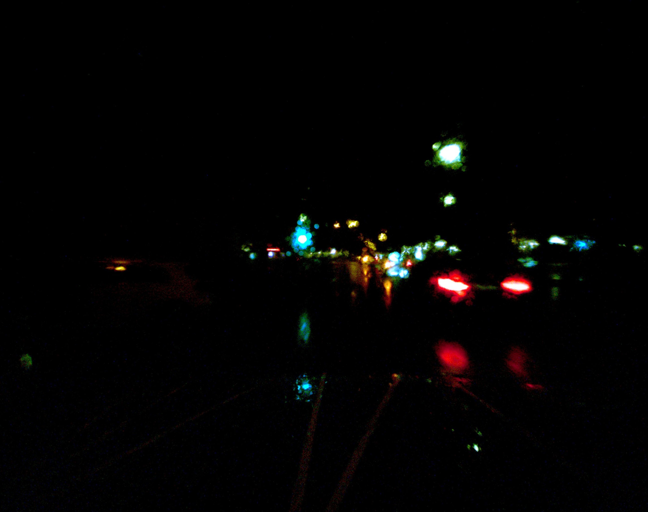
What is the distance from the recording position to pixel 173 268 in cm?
434

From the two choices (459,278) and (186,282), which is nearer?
(186,282)

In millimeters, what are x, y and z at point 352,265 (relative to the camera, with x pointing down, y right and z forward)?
(891, 3442, 28834)

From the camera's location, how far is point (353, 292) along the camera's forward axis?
9.61 m

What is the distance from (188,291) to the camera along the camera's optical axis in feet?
13.7

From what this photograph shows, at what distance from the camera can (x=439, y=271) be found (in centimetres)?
600

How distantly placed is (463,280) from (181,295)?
539cm

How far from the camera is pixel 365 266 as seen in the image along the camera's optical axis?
26342 millimetres

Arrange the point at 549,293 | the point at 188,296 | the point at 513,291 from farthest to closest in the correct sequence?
the point at 549,293 > the point at 513,291 > the point at 188,296

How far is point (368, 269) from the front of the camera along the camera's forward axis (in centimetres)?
2635

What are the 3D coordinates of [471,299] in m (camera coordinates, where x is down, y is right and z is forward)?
(0.81, 2.93, 4.55)

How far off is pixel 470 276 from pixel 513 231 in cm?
9786

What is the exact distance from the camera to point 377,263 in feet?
86.3

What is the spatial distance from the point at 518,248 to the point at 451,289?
203 ft

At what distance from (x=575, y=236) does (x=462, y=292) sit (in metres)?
101

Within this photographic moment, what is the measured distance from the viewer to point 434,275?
5928mm

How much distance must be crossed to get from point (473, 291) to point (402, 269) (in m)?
10.8

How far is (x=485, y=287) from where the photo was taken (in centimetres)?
448

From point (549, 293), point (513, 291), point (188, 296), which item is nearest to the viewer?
point (188, 296)

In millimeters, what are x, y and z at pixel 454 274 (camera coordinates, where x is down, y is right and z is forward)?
(341, 2733, 4802)

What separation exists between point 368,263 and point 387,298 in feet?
59.7

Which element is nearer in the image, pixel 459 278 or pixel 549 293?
pixel 459 278
